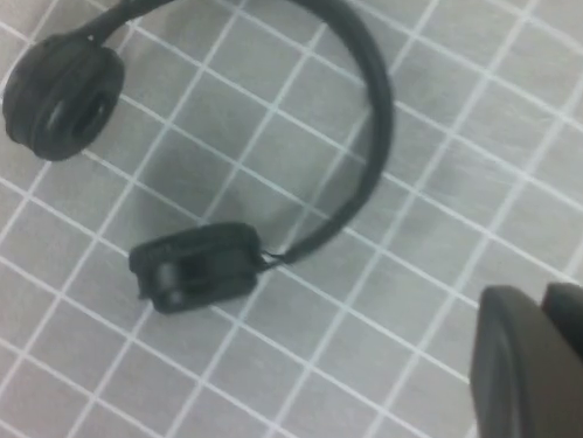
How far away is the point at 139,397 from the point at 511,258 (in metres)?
0.233

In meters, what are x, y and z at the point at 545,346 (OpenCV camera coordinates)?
(0.033, 0.016, 0.093)

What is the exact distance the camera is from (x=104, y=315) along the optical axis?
416mm

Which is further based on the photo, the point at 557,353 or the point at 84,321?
the point at 84,321

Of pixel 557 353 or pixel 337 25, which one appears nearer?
pixel 557 353

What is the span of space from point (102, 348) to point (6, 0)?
0.222m

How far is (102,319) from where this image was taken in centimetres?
41.6

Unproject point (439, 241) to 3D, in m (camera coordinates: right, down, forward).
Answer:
(0.088, 0.013, 0.424)

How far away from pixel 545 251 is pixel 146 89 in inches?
10.13

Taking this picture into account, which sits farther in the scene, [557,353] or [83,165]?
[83,165]

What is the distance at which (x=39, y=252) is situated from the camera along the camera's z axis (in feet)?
1.373

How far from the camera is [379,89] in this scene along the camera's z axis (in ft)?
1.368

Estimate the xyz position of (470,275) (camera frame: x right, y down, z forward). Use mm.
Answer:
(105, 33, 423)

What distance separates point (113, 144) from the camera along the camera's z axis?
425 mm

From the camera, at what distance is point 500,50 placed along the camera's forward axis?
436 millimetres

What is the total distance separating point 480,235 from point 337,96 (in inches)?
4.70

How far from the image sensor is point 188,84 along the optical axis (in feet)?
1.408

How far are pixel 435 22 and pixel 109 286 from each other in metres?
0.255

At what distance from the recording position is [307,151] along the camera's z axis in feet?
1.402

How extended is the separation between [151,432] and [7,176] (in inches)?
6.88

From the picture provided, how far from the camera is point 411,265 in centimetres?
42.2
